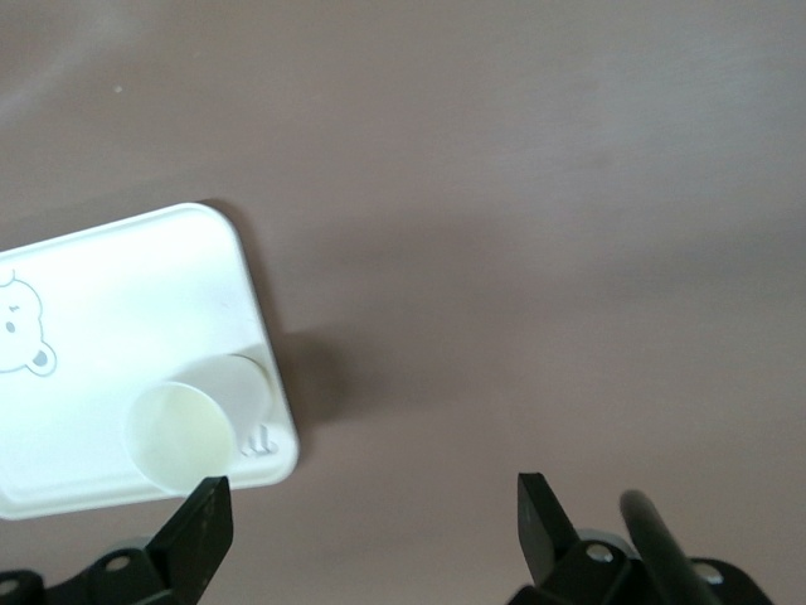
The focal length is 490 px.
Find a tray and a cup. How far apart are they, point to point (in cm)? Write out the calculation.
Tray: pixel (110, 308), depth ~ 36.7 cm
Cup: pixel (178, 431), depth ~ 34.8 cm
Difference across the image ~ 10.8 cm
Depth difference = 36.7 - 34.8 = 1.9 cm
Total distance = sqrt(difference across the image**2 + depth difference**2) = sqrt(10.8**2 + 1.9**2) = 11.0 cm
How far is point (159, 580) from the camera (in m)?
0.100
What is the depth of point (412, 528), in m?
0.377
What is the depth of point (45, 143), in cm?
35.0
